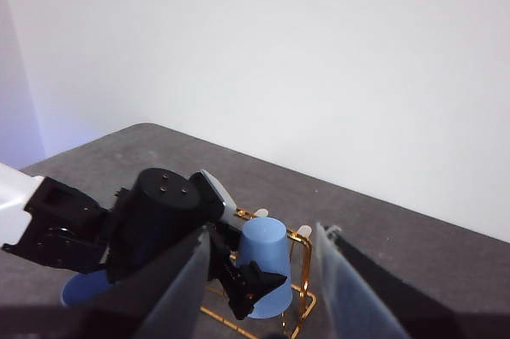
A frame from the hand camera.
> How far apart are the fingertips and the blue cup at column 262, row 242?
22.9 centimetres
